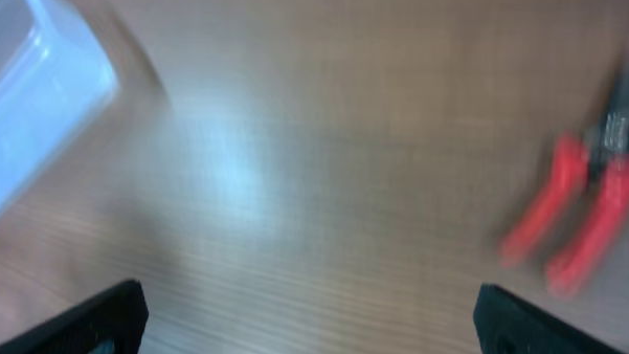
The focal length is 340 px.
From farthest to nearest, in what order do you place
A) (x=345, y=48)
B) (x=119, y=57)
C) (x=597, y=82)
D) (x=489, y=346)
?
(x=119, y=57)
(x=345, y=48)
(x=597, y=82)
(x=489, y=346)

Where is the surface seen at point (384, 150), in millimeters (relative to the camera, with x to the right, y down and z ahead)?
(62, -23, 299)

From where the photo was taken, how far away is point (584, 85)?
0.259 metres

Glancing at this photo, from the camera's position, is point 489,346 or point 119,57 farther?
point 119,57

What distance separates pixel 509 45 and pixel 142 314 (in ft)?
1.051

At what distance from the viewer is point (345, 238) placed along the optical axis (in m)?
0.295

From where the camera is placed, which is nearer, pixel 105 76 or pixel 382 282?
pixel 382 282

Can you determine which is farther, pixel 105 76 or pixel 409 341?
pixel 105 76

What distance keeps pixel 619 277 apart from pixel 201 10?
1.548ft

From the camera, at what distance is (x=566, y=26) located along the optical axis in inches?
10.72

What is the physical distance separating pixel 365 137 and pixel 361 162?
0.024m

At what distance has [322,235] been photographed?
0.989 feet

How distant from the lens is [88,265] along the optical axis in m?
0.382

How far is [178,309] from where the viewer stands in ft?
1.091

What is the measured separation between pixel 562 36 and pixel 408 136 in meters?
0.143

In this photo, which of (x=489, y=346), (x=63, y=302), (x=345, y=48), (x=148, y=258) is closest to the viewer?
(x=489, y=346)

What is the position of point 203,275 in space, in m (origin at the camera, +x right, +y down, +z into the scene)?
(-0.109, 0.097, 0.331)

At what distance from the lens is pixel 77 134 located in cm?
43.5

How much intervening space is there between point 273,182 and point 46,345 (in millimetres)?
269

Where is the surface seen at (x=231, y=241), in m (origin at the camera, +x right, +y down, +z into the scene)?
(-0.080, 0.062, 0.330)

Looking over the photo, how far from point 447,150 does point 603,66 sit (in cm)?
12.8

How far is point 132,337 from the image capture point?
0.290 feet

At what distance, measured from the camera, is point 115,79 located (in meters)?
0.434
